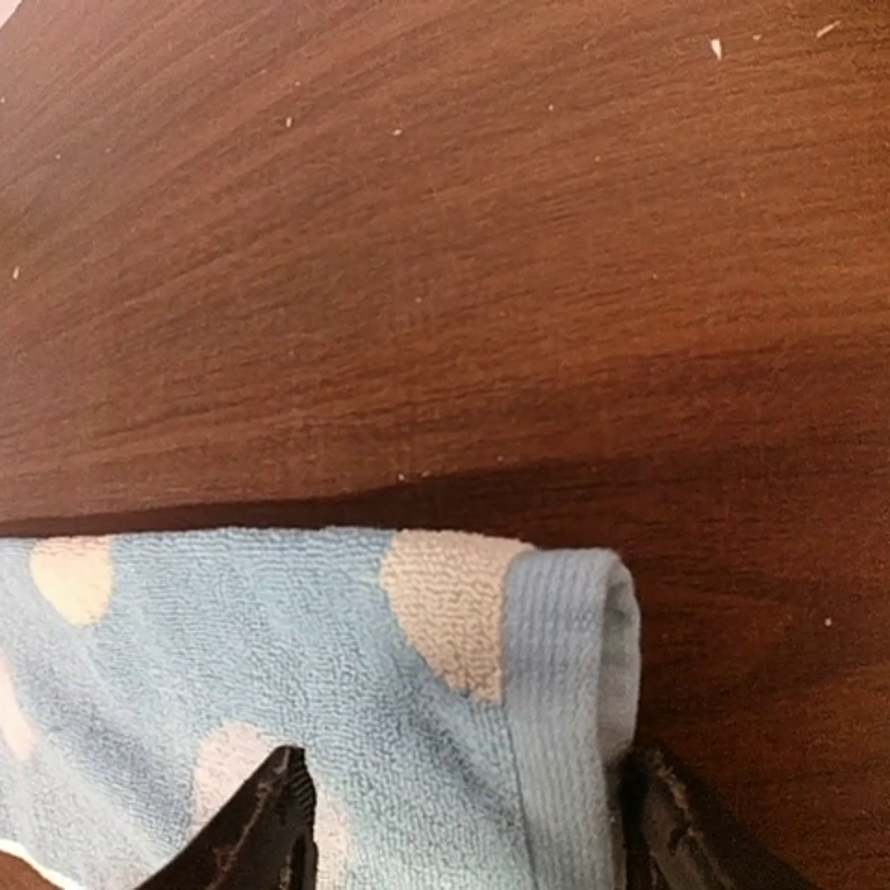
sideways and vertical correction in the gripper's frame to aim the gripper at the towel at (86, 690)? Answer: Left by 11.0cm / down by 4.0cm.
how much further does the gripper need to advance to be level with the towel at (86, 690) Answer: 4.6cm.
